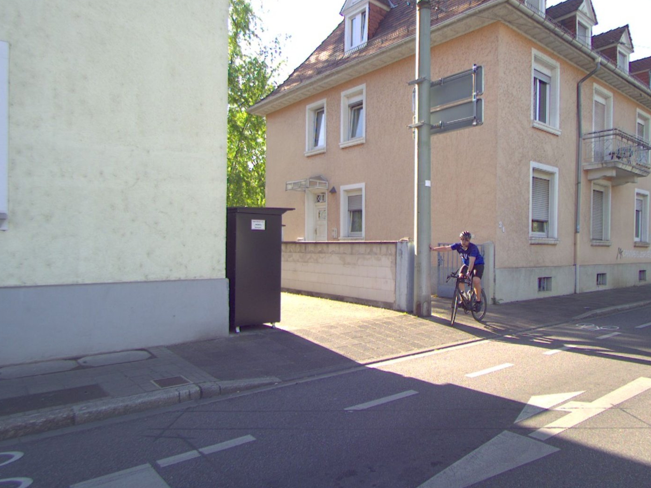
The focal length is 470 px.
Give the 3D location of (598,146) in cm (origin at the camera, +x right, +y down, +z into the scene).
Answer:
(968, -331, 1617)

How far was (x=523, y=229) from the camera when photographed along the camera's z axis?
12.7 m

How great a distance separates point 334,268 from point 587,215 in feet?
30.7

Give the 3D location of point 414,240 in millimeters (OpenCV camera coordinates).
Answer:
(1908, -80, 9865)

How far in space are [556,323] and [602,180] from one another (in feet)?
30.0

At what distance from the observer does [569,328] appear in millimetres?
8846

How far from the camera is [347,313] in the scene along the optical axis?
933cm

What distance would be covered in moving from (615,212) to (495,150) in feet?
25.9

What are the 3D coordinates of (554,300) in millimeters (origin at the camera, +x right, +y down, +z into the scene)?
(6168, 1474, 12297)

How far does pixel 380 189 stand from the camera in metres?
15.4

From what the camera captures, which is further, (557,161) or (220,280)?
(557,161)

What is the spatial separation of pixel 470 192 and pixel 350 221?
5.33 m

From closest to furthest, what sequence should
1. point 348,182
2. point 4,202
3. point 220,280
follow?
point 4,202, point 220,280, point 348,182

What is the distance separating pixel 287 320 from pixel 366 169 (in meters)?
8.56

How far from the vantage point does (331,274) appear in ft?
39.1

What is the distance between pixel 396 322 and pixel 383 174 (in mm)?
7473

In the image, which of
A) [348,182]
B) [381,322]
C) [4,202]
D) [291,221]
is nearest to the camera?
[4,202]

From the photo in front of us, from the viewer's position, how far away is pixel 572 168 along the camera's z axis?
47.7 ft

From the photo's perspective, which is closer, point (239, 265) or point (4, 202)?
point (4, 202)

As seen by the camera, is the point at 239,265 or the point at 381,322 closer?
the point at 239,265

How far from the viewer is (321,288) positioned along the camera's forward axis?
1218 centimetres

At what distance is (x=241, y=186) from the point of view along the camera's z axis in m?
27.8

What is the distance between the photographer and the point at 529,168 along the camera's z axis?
1293 centimetres
